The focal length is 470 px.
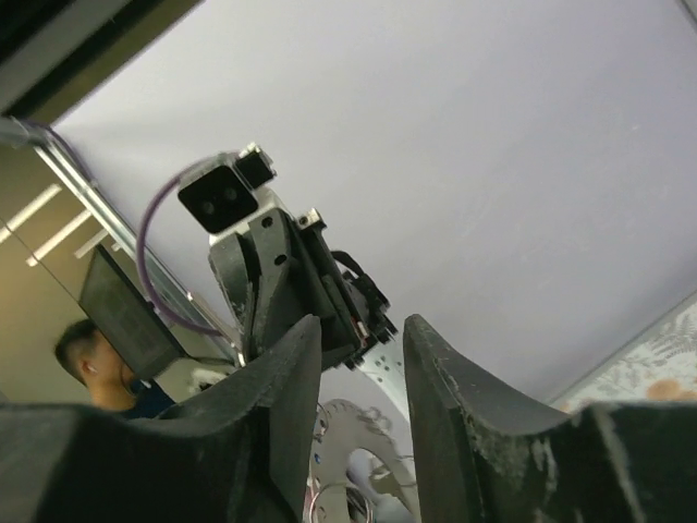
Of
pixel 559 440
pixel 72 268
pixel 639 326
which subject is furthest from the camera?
pixel 72 268

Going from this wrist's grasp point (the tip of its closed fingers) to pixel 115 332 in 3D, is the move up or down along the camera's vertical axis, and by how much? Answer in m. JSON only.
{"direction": "down", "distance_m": 0.109}

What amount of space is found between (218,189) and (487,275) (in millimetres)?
656

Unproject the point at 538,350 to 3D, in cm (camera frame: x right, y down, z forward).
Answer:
(36.2, 16.9, 88.1)

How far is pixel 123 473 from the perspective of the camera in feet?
0.122

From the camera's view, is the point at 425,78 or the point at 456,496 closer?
the point at 456,496

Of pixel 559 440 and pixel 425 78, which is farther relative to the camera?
pixel 425 78

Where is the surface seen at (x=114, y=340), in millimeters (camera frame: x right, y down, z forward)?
(-432, 147, 881)

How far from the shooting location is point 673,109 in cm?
82.3

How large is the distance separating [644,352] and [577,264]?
7.54 inches

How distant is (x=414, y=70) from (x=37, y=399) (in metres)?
2.580

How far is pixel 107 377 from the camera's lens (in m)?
1.397

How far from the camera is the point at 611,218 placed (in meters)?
0.849

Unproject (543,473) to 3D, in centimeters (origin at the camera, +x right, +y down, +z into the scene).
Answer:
(1.7, 1.9, 4.1)

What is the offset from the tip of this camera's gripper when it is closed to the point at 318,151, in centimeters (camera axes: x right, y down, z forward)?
(-5.6, -21.4, 69.0)

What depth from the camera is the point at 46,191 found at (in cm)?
235.1

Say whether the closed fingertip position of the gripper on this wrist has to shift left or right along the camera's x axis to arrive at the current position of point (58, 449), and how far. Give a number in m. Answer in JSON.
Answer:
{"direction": "left", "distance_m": 0.024}

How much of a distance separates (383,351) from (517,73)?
54.6 centimetres

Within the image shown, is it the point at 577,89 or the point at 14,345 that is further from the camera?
the point at 14,345

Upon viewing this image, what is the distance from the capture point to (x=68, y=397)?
244.7 centimetres

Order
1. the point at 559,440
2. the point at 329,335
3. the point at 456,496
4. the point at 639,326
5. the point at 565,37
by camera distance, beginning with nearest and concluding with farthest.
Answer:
1. the point at 559,440
2. the point at 456,496
3. the point at 329,335
4. the point at 565,37
5. the point at 639,326

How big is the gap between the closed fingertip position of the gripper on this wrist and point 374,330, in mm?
292

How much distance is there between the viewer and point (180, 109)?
83.2 cm

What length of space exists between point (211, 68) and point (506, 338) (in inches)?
28.38

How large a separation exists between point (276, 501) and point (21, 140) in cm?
86.3

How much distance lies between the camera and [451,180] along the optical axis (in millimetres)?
844

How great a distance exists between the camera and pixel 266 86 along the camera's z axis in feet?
2.707
